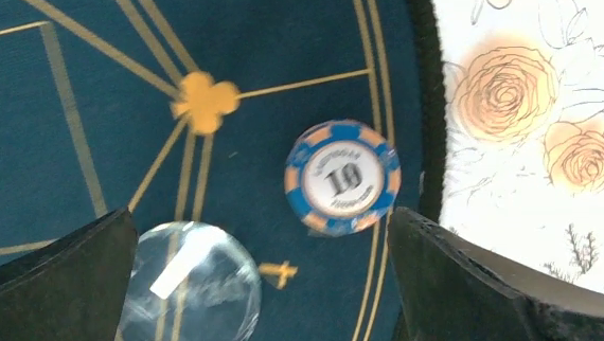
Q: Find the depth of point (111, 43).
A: around 169 millimeters
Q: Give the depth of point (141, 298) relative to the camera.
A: around 193 millimeters
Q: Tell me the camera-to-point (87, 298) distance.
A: around 104 millimeters
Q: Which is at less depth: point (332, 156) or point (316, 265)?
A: point (332, 156)
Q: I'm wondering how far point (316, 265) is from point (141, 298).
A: around 77 millimeters
